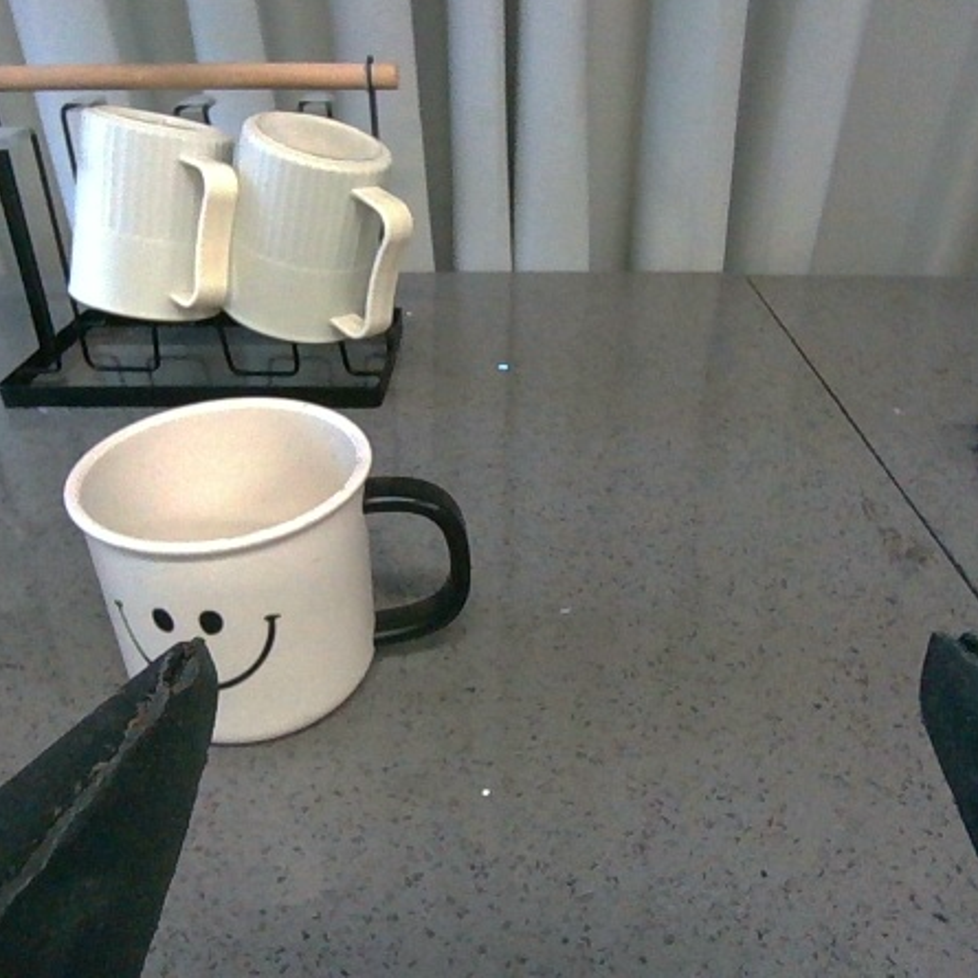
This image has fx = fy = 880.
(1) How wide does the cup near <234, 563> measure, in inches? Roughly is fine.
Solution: 4
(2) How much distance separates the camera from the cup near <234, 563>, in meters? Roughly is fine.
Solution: 0.25
